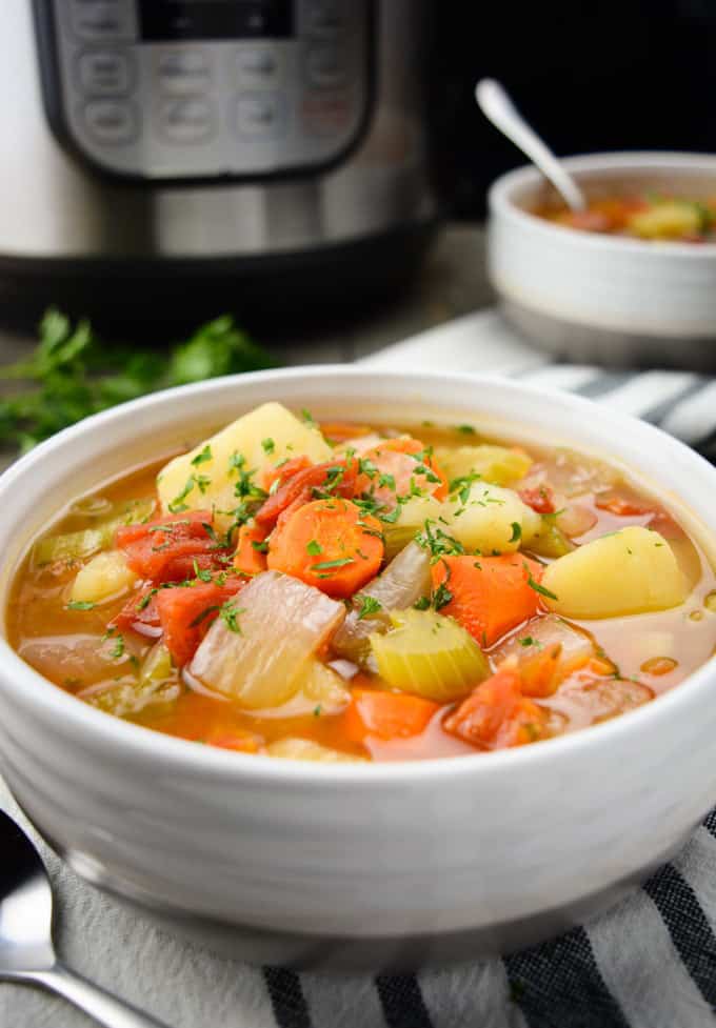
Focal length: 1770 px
**Question:** How far would I have to move to get from the tomato piece at <171, 546> to the celery piece at <429, 656> in a straight line? No need to be exact. Tell me briefly.
**Answer:** Roughly 7 cm.

**Question:** Judging by the image, how wide do you think the onion chunk at <266, 641> is? No need to be exact. Answer in a sentence.
**Answer:** I'd put it at 3 cm.

**Question:** What is the longest measurement of the potato chunk at <247, 447>? No need to be exact. Answer in a sentence.
**Answer:** It's about 4 cm long.

**Question:** For this image, determine the depth of the potato chunk at <247, 447>. No need to be exact. Answer in a sentence.
**Answer:** The depth is 42 cm.

